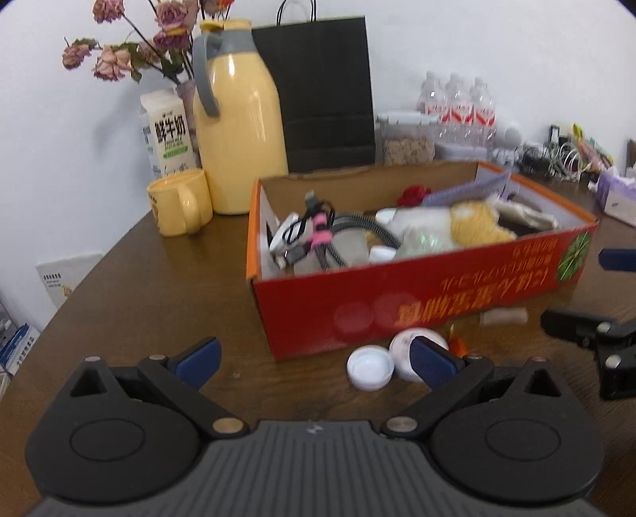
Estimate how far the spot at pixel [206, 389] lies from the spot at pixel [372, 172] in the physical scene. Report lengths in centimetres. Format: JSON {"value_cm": 31.6}
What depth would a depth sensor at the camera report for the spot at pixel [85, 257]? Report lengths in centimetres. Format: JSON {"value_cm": 76.7}
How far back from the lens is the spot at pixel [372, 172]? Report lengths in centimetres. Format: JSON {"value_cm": 37.0}
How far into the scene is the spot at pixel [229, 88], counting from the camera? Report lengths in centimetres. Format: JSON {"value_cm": 35.1}
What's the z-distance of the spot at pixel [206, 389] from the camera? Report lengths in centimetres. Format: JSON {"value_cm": 18.2}
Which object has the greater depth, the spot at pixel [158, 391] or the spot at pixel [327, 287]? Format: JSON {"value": "spot at pixel [327, 287]"}
